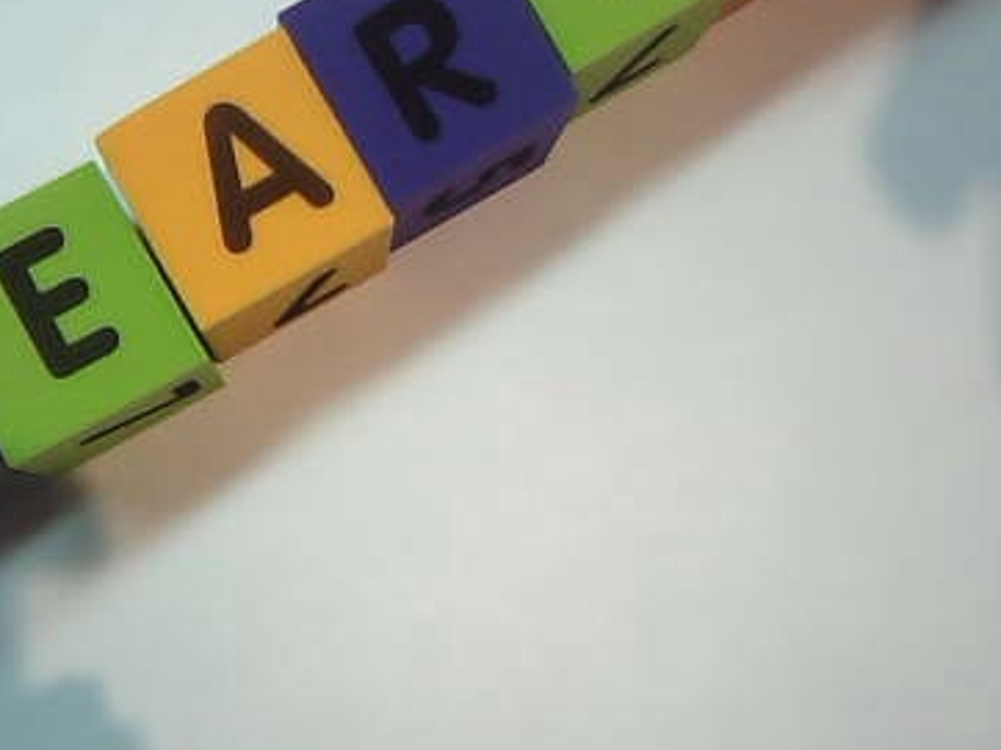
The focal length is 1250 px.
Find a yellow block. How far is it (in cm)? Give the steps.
Location: (261, 211)
Opposite edges: (155, 250), (346, 139)
Apparent size = √((346 - 155)² + (250 - 139)²) = 221 px
Physical size ≈ 4.9 cm
Depth = focal length · physical size / apparent size = 1250 · 4.9 / 221 = 27.7 cm
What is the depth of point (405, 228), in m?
0.301
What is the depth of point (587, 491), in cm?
32.9
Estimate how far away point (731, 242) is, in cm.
33.3
